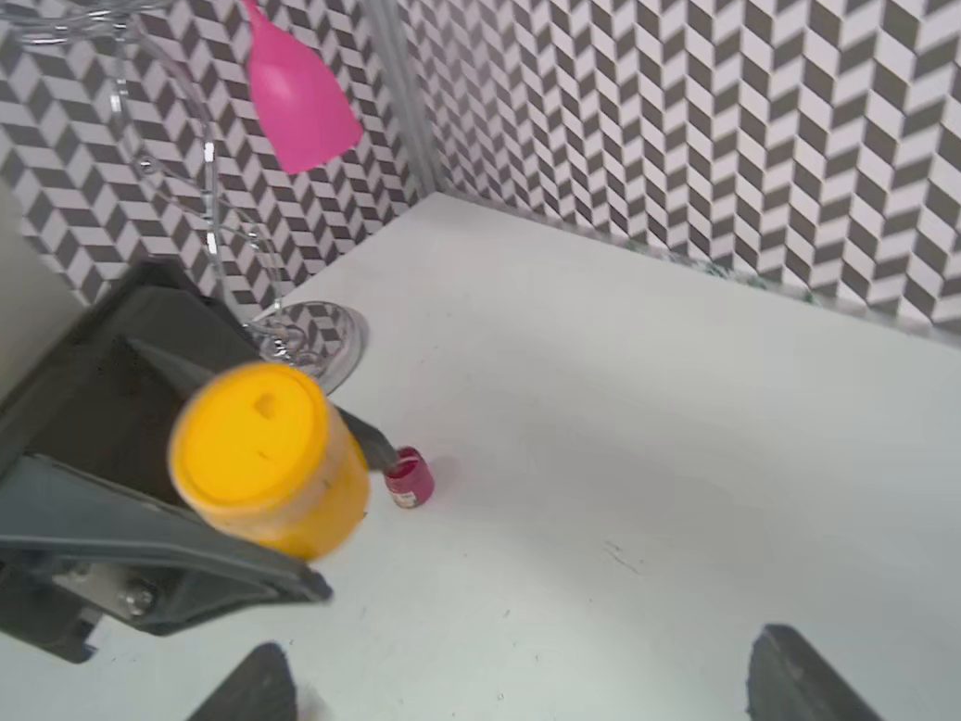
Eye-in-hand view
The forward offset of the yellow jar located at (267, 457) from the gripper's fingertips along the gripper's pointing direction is 3.8 cm.
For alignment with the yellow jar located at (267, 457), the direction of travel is left.
